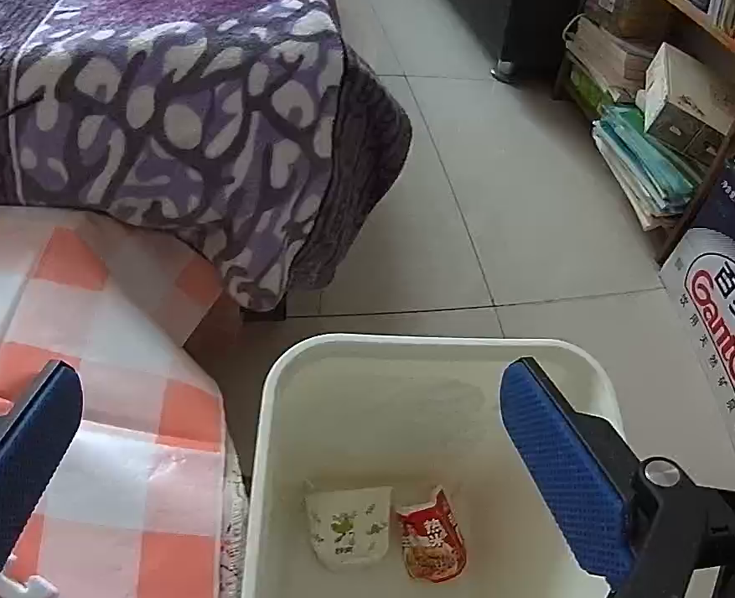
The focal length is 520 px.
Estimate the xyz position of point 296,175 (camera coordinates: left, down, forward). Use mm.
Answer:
(55, -95, 390)

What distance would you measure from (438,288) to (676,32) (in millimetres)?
725

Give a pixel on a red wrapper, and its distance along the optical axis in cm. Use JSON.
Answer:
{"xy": [433, 532], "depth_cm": 44.5}

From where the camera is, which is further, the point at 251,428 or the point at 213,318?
the point at 251,428

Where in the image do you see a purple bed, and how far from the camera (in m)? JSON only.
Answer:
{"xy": [2, 54], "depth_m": 0.325}

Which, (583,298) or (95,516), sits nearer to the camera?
(95,516)

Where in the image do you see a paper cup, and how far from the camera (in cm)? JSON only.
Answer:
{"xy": [349, 527], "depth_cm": 45.0}

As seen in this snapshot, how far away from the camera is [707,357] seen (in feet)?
2.12

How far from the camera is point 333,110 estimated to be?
407 millimetres

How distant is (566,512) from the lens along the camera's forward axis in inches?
3.37

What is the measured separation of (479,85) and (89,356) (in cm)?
99.2

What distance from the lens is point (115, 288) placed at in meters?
0.34

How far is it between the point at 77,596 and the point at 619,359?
26.42 inches

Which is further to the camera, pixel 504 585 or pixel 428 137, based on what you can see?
pixel 428 137

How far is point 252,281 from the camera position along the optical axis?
16.11 inches

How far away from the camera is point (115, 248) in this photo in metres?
0.39

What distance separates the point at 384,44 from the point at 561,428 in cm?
119.9

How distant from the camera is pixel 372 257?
715 mm

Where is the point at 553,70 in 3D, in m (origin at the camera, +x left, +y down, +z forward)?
(-0.430, -0.487, 1.019)

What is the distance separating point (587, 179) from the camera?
34.88 inches
